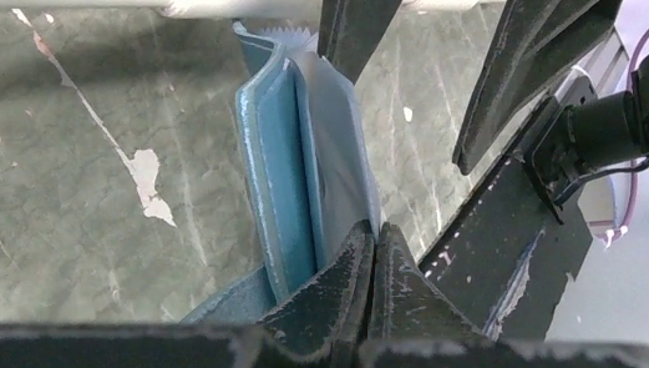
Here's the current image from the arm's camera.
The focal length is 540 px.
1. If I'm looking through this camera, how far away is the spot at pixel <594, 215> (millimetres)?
491mm
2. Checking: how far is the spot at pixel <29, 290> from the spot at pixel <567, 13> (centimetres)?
19.6cm
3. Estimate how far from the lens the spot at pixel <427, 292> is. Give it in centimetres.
9.3cm
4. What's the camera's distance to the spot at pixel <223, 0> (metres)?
0.205m
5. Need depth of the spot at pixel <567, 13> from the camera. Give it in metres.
0.152m
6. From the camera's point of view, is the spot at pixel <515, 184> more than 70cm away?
nope
